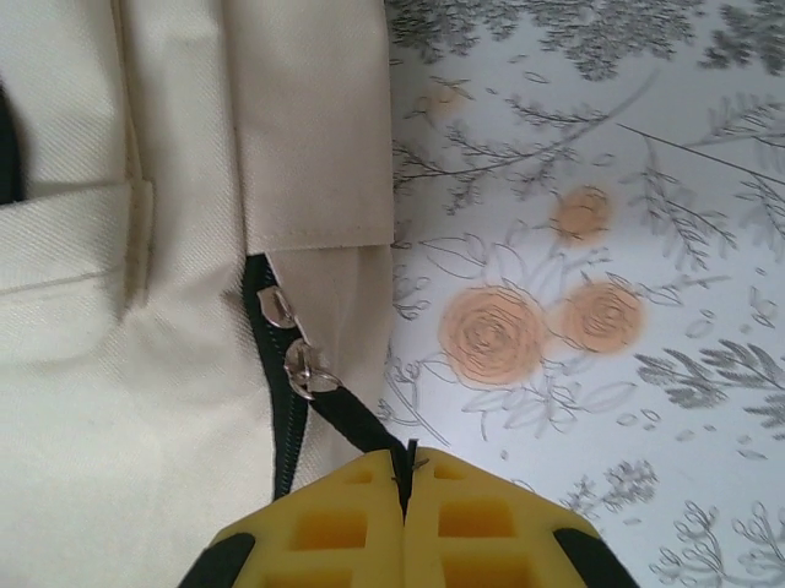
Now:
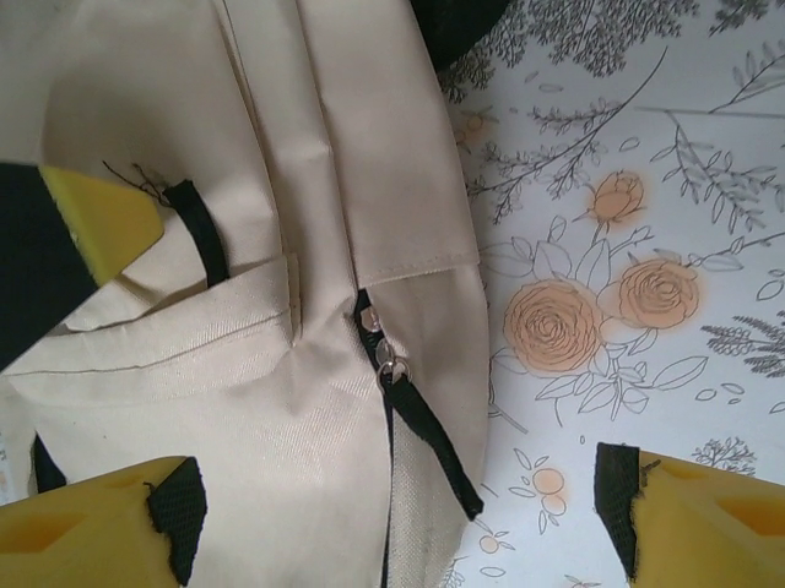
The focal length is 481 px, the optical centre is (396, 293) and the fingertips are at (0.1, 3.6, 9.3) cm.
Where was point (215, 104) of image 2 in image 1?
out of view
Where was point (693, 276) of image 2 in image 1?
[637, 305]
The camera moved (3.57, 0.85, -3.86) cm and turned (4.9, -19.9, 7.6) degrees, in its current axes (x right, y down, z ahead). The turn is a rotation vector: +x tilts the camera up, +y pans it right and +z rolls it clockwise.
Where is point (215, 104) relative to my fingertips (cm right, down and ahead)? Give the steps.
In image 1: out of view, so can't triangulate
Estimated depth ≈ 18.7 cm
Right of the camera = (x - centre x) * depth / focal length = (215 - 396) * 18.7 / 481 = -7.0 cm
Down from the camera = (y - centre y) * depth / focal length = (104 - 293) * 18.7 / 481 = -7.3 cm
From the fingertips = (right, down, depth) - fingertips = (-7.0, -7.3, 18.7) - (0.1, 3.6, 9.3) = (-7.1, -10.9, 9.4) cm
Between the fingers? no
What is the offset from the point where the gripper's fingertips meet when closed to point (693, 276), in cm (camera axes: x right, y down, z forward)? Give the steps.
In image 1: (637, 305)
Lens distortion: small
Corrected for the turn = (637, 305) rotated by (-4.9, 19.9, -7.6) degrees = (907, 301)
Parallax in x = 907 - 693 = 214 px
Pixels from centre = 907 - 396 = 511 px
Depth = (focal length * move right - pixels from centre * move ahead) / parallax = (481 * 3.57 - 511 * (-3.86)) / 214 = (1717.17 - (-1972.46)) / 214 = 3689.63 / 214 = 17.2 cm
Right of the camera ≈ 10.8 cm
Down from the camera ≈ -0.6 cm
From the fingertips = (right, down, depth) - fingertips = (10.8, -0.6, 17.2) - (0.1, 3.6, 9.3) = (10.7, -4.2, 7.9) cm
Between the fingers? no
